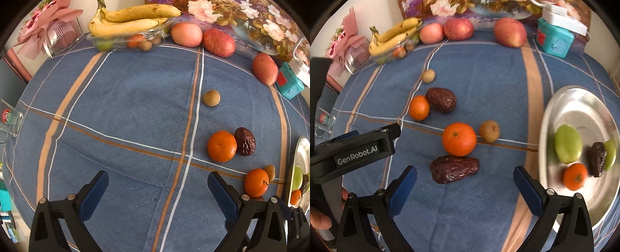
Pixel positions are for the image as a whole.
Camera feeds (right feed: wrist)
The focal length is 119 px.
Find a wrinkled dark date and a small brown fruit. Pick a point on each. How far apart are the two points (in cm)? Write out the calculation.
Wrinkled dark date: at (454, 170), depth ≈ 11.9 cm
Small brown fruit: at (489, 131), depth ≈ 12.9 cm
Difference in the image plane ≈ 5.5 cm
Depth difference = 12.9 − 11.9 = 1.0 cm
Straight-line distance = √(difference in the image plane² + depth difference²) = √(5.5² + 1.0²) = 5.6 cm
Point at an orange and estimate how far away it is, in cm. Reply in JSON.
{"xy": [459, 139], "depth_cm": 12.3}
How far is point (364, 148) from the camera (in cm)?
6.6
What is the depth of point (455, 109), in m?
0.168
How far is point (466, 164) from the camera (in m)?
0.125
